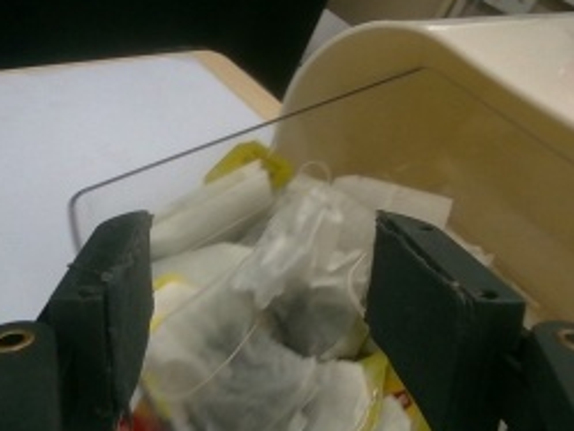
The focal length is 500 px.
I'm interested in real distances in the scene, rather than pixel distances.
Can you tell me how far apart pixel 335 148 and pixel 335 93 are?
0.025m

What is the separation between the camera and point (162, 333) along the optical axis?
0.125 m

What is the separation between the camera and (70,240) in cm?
30.3

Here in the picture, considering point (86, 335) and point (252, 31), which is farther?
point (252, 31)

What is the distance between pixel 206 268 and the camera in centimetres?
14.8

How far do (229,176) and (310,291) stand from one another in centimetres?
4.4

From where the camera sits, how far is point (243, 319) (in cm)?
13.5

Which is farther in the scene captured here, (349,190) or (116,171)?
(116,171)

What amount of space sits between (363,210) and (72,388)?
117 millimetres

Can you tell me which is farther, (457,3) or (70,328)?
(457,3)

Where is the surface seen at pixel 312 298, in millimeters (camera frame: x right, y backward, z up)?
(7, -148, -24)

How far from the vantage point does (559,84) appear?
5.17 inches

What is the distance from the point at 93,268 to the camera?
75 millimetres

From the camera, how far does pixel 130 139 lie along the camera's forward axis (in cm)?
39.9

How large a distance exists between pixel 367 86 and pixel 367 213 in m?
0.051

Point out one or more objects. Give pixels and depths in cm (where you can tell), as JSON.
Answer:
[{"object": "tea bags", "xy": [293, 273], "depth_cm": 14.5}, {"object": "container", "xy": [535, 169]}]

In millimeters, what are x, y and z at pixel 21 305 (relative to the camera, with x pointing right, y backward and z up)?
(-148, -262, -51)

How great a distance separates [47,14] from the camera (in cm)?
81.4
